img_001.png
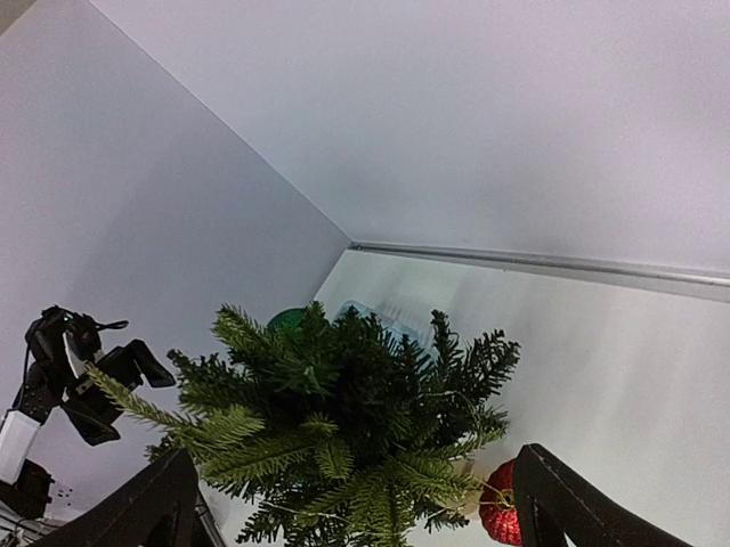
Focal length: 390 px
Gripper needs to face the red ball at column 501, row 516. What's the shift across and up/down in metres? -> Right 0.077 meters, then down 0.102 meters
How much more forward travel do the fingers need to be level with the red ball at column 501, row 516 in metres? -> 0.034 meters
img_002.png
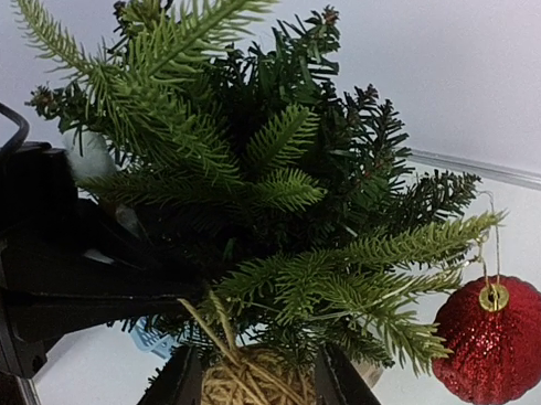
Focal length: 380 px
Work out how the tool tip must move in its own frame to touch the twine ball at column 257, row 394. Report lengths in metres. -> Left 0.000 meters, then down 0.046 meters, then forward 0.016 meters
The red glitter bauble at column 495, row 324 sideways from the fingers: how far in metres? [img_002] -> Right 0.093 meters
